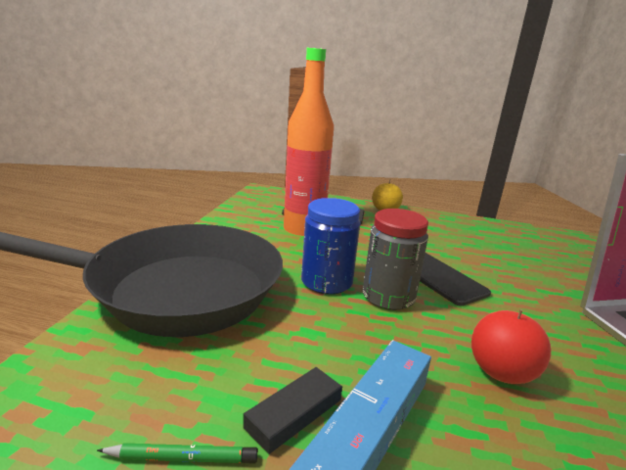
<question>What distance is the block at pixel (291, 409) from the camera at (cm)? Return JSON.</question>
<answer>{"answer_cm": 36.7}</answer>
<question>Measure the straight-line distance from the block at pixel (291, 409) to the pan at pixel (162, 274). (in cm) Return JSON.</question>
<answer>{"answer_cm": 30.4}</answer>
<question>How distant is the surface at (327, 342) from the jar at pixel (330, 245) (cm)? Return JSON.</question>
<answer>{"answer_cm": 12.3}</answer>
